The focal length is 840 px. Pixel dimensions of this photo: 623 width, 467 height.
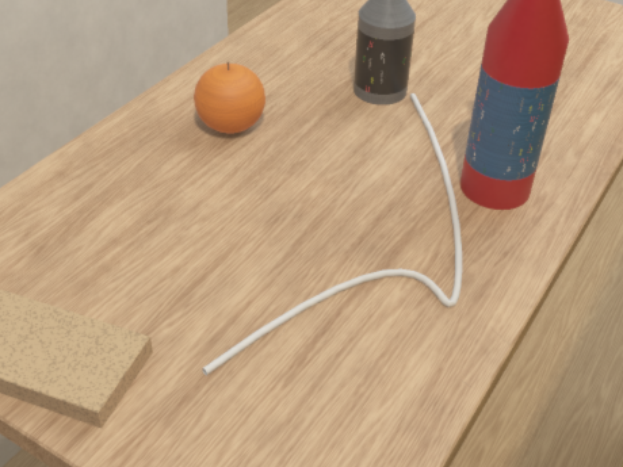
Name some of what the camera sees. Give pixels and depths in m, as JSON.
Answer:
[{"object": "box", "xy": [46, 356], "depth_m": 0.688}, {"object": "bottle", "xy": [519, 75], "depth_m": 0.763}]

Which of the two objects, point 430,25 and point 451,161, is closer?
point 451,161

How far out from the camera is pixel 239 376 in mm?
704

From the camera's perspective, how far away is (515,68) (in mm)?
760

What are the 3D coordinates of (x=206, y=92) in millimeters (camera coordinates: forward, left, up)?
(914, 115, 155)

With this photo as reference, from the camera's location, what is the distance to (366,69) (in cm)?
98.8

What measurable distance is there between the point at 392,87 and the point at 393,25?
8.3 cm

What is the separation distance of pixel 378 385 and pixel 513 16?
34.9 cm

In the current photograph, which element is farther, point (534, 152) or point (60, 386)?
point (534, 152)

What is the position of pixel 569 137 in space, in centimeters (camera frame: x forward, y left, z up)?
(97.3, -30.3, 11.3)

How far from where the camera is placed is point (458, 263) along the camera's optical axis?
0.802 metres

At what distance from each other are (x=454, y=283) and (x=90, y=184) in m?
0.394

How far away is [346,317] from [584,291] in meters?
1.423

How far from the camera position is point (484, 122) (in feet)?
2.678

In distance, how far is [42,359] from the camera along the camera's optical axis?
27.00 inches

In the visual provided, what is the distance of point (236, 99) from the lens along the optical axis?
0.910m

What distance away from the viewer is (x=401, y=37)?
954mm

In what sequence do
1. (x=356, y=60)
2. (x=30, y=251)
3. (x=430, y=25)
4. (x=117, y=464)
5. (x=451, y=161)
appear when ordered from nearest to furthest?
1. (x=117, y=464)
2. (x=30, y=251)
3. (x=451, y=161)
4. (x=356, y=60)
5. (x=430, y=25)
